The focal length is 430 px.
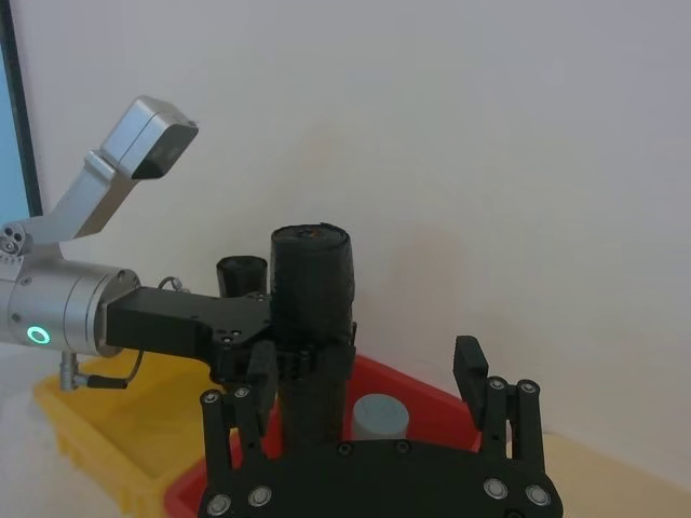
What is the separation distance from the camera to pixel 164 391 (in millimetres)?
468

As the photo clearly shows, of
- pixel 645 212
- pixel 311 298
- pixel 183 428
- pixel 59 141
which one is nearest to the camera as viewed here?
pixel 311 298

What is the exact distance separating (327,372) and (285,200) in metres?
0.269

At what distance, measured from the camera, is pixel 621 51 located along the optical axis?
0.280 metres

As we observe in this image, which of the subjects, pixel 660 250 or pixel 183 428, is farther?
pixel 183 428

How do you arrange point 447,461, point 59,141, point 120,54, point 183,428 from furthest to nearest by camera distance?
point 59,141 → point 120,54 → point 183,428 → point 447,461

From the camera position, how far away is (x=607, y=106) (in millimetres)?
291

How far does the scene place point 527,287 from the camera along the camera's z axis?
35.5 cm

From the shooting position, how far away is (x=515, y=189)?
0.338 metres

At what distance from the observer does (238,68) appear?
453 millimetres

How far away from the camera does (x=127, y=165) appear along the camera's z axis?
226 mm

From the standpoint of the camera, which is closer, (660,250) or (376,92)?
(660,250)

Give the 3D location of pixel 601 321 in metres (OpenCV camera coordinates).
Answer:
(0.199, 0.049, 0.330)

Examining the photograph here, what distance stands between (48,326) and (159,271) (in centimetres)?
42.6

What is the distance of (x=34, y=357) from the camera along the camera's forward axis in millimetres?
511

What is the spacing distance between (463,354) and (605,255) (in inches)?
8.44

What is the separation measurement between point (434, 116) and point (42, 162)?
2.410ft

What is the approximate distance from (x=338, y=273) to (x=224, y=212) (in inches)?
13.45

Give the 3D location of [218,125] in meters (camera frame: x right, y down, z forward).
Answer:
(-0.150, -0.155, 0.493)

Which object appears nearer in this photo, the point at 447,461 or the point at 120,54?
the point at 447,461

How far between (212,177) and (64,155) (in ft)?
1.185

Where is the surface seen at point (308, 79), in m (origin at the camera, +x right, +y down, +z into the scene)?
(-0.038, -0.175, 0.412)

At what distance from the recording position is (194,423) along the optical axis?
432 mm
